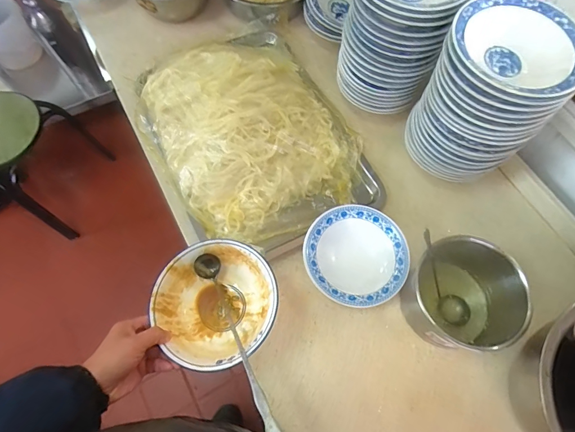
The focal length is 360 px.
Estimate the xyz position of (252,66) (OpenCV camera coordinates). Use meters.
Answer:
(-0.065, -0.276, 0.664)

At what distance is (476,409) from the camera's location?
53.2 cm

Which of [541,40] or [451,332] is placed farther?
[451,332]

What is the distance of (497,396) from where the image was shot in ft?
1.76

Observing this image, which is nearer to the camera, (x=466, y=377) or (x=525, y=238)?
(x=466, y=377)

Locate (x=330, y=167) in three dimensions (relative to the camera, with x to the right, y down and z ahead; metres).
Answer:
(0.080, -0.089, 0.663)

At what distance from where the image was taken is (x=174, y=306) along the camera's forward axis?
477mm

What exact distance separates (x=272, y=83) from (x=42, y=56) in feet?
5.11

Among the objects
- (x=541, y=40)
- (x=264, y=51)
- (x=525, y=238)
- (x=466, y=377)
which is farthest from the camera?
(x=264, y=51)

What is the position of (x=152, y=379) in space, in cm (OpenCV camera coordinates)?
(-45.9, 55.5, 122.3)

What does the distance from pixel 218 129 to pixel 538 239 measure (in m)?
0.61

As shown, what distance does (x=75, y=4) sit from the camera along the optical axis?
87.4cm

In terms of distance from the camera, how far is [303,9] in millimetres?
796

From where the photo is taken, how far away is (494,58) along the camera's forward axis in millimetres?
489

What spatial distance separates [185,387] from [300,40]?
3.764ft

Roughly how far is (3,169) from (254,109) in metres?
0.96

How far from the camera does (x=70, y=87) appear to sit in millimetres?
1473

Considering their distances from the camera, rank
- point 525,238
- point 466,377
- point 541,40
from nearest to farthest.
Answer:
point 541,40
point 466,377
point 525,238

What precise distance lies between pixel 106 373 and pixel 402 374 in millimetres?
408

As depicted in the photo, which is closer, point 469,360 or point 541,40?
point 541,40

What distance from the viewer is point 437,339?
52.4 centimetres

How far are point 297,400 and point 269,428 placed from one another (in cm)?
18.1

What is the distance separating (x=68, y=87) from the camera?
1.48 metres
